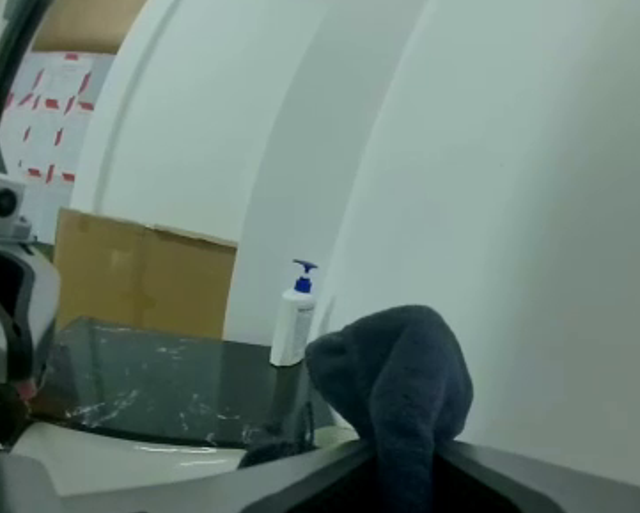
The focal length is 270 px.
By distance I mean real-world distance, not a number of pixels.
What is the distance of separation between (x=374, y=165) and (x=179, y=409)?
0.52 meters

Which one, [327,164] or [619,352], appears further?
[327,164]

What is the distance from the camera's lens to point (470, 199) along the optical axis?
22.5 centimetres

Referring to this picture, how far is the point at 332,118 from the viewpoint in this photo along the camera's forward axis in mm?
586

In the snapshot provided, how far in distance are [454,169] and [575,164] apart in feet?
0.47

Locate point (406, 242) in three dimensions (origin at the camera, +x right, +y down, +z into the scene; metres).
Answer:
(0.105, -0.020, 0.320)

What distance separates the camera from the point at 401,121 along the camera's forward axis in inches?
17.70

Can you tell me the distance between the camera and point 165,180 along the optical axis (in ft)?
2.88

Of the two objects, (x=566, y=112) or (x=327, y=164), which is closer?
(x=566, y=112)

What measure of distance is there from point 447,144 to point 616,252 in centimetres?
24.0

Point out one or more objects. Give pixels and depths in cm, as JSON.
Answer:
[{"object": "cloth", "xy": [401, 375], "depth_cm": 8.9}]

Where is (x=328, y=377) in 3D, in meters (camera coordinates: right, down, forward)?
(0.002, 0.056, 0.118)

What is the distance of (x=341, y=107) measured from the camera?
58.5 cm

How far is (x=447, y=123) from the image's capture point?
0.995ft

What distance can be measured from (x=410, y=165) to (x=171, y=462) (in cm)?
49.6

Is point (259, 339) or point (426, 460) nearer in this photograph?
point (426, 460)

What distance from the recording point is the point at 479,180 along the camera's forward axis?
0.720 feet

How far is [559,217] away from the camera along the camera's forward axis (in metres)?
0.13
